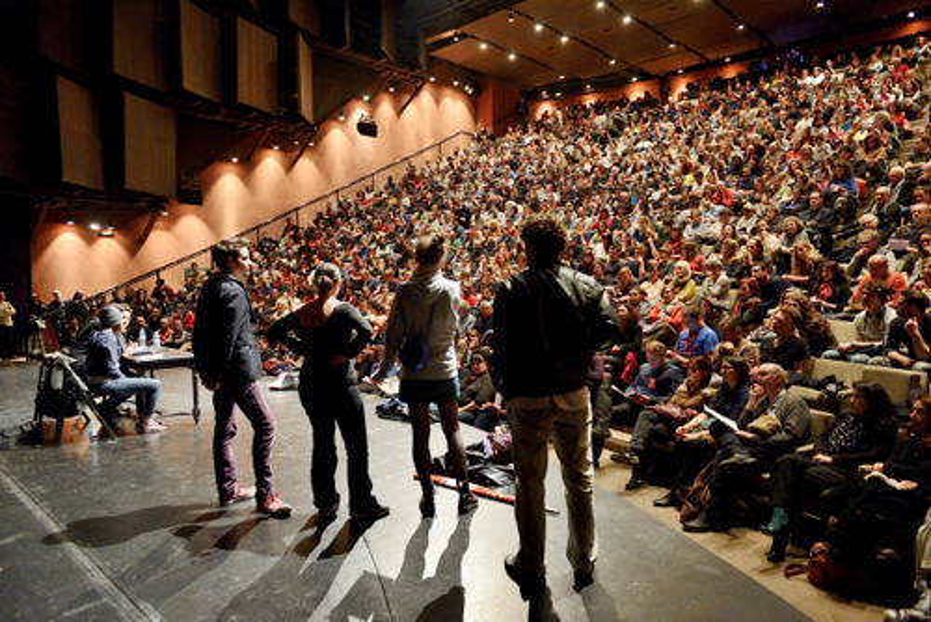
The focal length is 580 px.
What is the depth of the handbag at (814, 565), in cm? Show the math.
Endpoints: (785, 577), (828, 544)
Real size ~ 27.8 cm
Apparent size = sqrt((828 - 785)**2 + (577 - 544)**2) = 54 px
Distance = focal length * real size / apparent size = 580 * 27.8 / 54 = 298.6 cm
